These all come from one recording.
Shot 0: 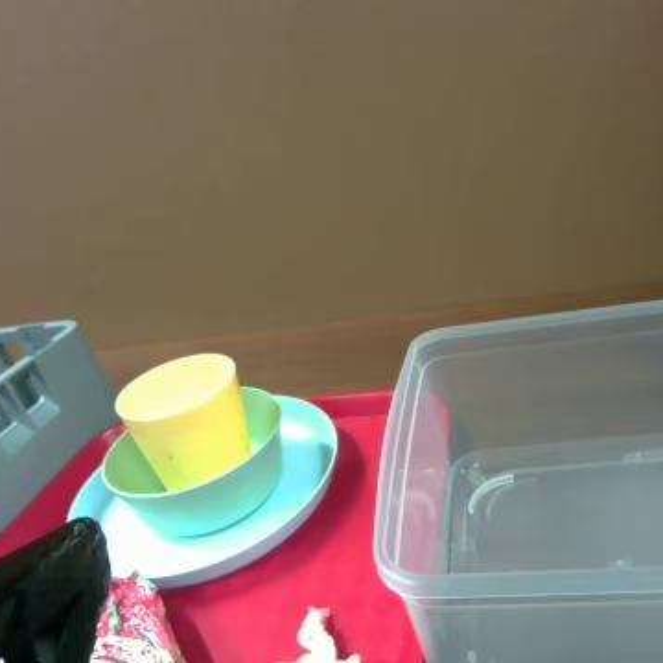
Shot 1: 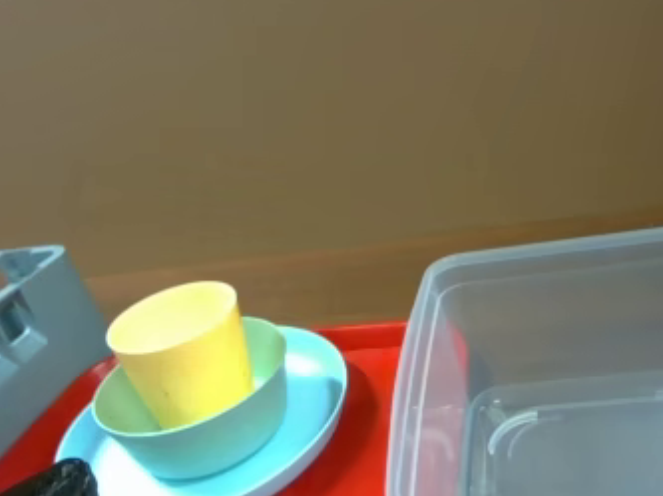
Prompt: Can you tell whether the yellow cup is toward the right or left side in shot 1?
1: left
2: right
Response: 1

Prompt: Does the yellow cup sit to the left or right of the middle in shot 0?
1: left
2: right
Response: 1

